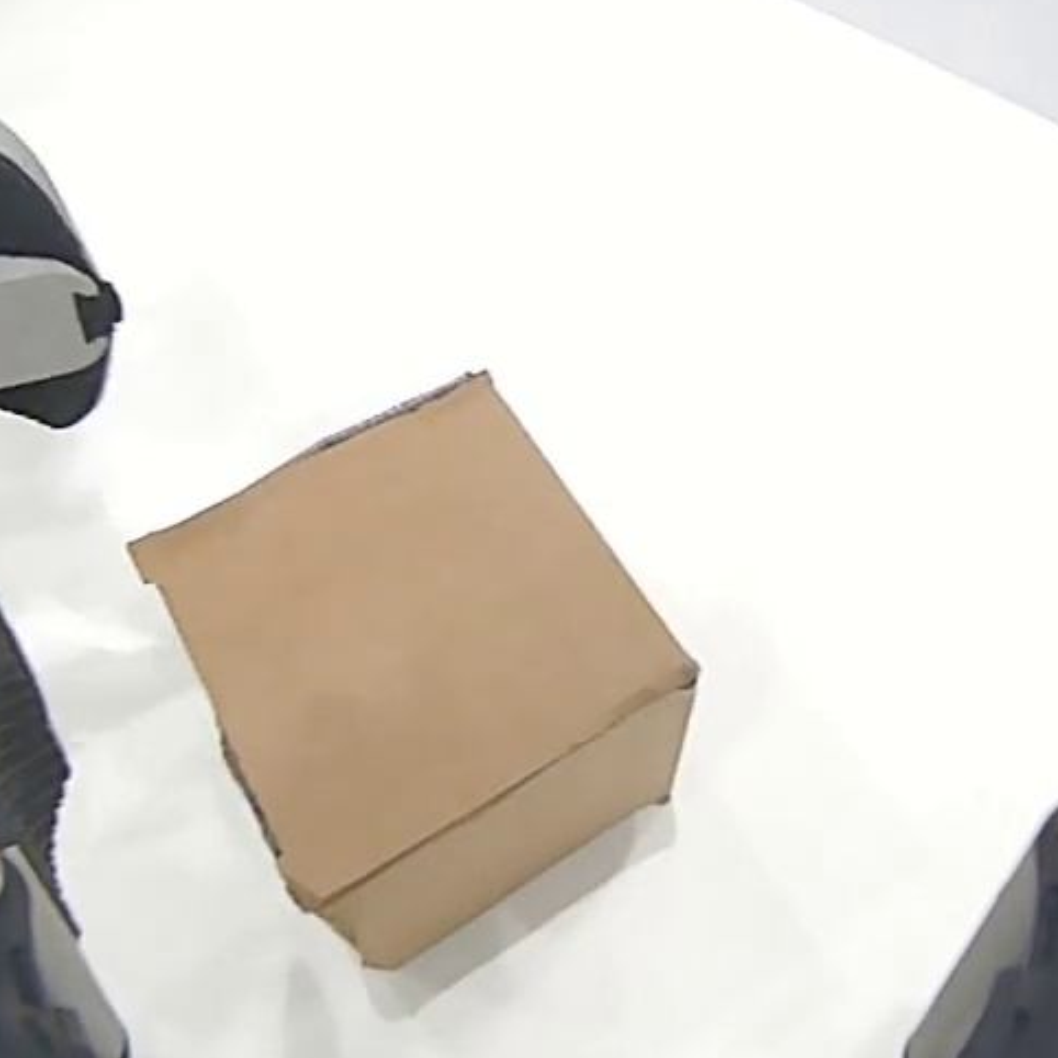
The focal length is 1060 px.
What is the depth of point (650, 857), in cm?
25.1
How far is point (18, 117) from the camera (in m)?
0.40
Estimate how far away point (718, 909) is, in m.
0.24
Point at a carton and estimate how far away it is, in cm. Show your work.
Location: (424, 659)
Endpoints: (232, 772), (622, 565)
Size in the image = sqrt((622 - 232)^2 + (772 - 565)^2) = 442 px
Real size: about 7.9 cm
Depth = focal length * real size / size in the image = 1060 * 7.9 / 442 = 18.9 cm
